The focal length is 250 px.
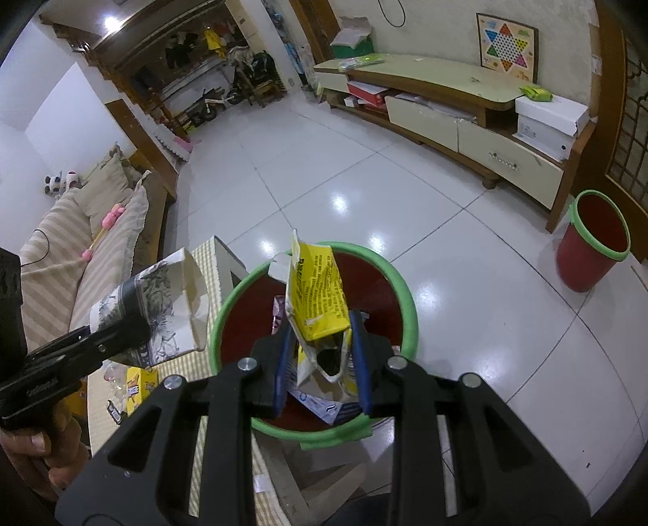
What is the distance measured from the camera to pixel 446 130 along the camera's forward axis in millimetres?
884

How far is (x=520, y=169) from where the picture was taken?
63.9 cm

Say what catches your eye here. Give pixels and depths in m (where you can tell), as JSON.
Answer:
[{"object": "cup", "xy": [161, 303], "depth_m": 0.138}, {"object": "flattened yellow box", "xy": [317, 299], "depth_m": 0.117}, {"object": "low TV cabinet", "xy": [445, 101], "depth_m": 0.781}, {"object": "sofa", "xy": [68, 251]}]

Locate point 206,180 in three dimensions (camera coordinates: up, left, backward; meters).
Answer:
(0.611, 0.965, -1.852)

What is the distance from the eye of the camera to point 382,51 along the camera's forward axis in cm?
126.8

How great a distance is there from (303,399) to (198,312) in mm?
230

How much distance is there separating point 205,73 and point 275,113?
2.603 meters

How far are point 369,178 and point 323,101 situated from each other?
141.5cm

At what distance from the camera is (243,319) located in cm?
33.1

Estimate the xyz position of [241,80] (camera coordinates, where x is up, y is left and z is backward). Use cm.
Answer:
(225.9, 105.9, -254.8)

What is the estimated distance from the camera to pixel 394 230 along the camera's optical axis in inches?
35.62

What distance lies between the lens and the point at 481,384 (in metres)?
0.063

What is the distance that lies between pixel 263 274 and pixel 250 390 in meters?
0.279

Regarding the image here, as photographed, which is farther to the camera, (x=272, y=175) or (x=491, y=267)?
(x=272, y=175)

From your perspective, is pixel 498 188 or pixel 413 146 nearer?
pixel 498 188

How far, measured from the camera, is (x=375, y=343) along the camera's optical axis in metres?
0.095

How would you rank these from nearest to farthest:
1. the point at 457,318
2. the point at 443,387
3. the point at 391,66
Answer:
the point at 443,387 → the point at 457,318 → the point at 391,66

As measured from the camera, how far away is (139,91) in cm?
236.9
